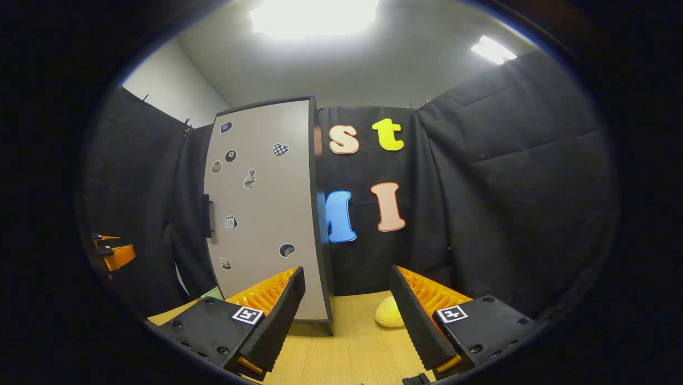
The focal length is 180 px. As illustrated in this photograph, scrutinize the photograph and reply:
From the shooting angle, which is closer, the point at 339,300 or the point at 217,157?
the point at 217,157

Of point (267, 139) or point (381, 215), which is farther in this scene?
point (381, 215)

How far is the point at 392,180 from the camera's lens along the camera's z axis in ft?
3.384

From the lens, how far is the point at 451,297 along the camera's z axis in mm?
77

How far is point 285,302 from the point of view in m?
0.089

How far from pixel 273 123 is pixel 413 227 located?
3.090ft

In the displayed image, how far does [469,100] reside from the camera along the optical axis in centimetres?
69.0

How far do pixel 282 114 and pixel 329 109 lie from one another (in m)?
0.831

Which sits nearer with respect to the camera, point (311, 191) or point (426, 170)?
point (311, 191)

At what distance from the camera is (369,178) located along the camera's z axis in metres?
1.035

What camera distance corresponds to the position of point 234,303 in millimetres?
73

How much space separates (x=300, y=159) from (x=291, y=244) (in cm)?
28.6

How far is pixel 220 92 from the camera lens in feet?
5.015

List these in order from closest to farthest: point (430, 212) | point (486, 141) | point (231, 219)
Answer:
point (231, 219), point (486, 141), point (430, 212)

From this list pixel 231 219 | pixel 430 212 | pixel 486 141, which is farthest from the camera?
pixel 430 212

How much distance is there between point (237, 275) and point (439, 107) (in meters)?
1.460

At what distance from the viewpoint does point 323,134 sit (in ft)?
3.732

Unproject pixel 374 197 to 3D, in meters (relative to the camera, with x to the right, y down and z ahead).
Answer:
(0.189, 0.034, 1.004)

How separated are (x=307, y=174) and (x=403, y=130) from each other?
94.5cm

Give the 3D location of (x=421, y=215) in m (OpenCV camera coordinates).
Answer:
(0.468, 0.152, 0.951)

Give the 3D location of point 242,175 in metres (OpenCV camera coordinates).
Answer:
(-0.304, -0.060, 0.475)

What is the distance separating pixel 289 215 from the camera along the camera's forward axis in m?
0.483

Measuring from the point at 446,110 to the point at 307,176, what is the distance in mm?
1008
